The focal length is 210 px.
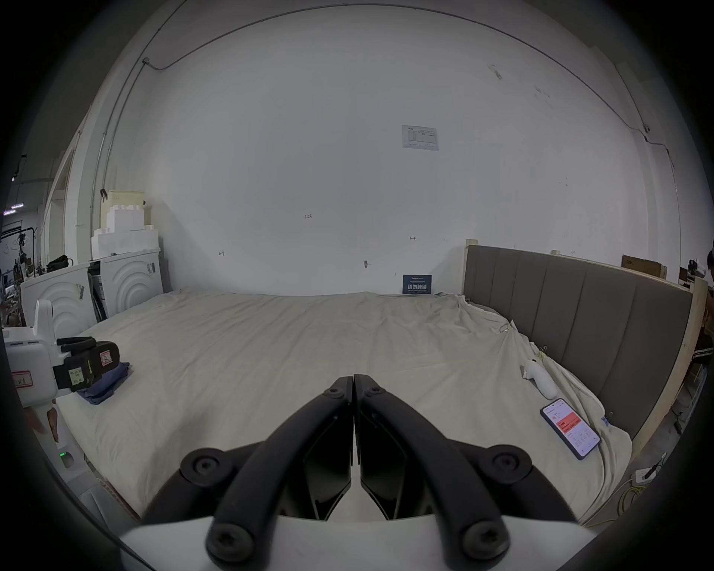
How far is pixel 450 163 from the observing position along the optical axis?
3.477ft

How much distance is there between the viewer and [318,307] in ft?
3.185

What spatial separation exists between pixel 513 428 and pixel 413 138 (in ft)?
4.561

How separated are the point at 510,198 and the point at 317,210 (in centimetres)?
125.5

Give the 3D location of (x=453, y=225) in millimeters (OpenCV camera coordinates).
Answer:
(577, -360, 1147)

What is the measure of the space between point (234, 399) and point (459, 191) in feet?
4.623

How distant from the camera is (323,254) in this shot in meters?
1.220

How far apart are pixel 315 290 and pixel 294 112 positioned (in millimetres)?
1172

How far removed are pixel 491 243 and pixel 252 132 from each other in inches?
67.90

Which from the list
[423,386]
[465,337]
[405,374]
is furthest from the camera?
[465,337]

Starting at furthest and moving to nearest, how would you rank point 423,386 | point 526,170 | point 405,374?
point 526,170 → point 405,374 → point 423,386

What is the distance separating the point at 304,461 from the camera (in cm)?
5.0

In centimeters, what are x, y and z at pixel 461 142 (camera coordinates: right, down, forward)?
(65.2, -89.5, 101.8)

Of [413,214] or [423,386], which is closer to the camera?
[423,386]

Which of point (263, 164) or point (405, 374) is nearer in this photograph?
point (405, 374)

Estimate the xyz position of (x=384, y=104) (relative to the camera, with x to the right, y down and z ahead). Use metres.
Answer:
(0.171, -1.126, 0.985)

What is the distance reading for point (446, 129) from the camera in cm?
100.4

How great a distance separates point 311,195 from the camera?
1147 mm

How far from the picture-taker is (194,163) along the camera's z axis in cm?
109.7

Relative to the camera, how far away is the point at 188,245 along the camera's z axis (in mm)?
1239

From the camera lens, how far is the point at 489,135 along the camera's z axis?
981 mm

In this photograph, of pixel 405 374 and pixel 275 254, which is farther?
pixel 275 254

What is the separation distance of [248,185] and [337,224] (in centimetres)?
64.9
